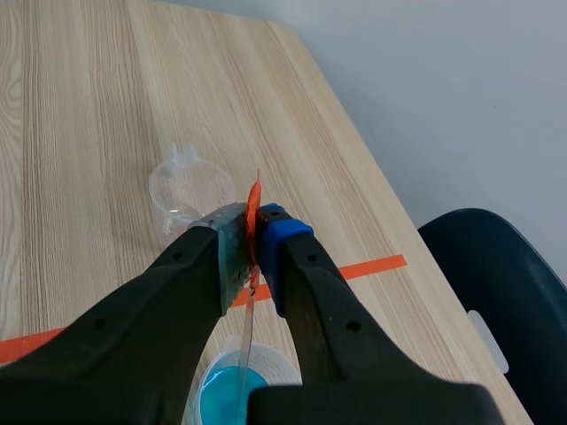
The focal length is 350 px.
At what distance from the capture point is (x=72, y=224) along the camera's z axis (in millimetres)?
401

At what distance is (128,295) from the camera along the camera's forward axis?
0.233 feet

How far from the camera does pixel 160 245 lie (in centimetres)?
42.6

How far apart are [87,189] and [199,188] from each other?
0.462ft

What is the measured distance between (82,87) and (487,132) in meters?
0.948

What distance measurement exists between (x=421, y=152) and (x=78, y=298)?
37.54 inches

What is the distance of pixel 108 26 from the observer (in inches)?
24.40

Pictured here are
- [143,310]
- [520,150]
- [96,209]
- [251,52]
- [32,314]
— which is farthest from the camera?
[520,150]

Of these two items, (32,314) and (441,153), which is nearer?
(32,314)

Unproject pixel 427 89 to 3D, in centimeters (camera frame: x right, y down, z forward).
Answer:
(35.9, -31.3, 89.1)

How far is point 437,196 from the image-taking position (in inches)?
45.11

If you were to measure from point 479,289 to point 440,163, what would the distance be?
1.756 feet

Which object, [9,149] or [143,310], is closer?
[143,310]

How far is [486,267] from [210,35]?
0.699 m

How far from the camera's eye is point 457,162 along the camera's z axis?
102.7 cm

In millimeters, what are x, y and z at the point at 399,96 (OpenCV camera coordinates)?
(296, -305, 924)

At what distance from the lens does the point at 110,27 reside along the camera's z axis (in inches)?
24.36

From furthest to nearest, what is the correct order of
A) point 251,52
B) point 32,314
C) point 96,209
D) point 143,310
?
point 251,52
point 96,209
point 32,314
point 143,310

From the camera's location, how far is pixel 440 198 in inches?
45.19

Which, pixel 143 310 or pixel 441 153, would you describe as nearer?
pixel 143 310

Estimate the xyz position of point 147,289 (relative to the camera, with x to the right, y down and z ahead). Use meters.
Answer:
(-0.030, 0.017, 0.073)

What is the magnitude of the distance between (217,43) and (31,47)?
0.323 m

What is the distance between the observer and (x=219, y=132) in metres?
0.571
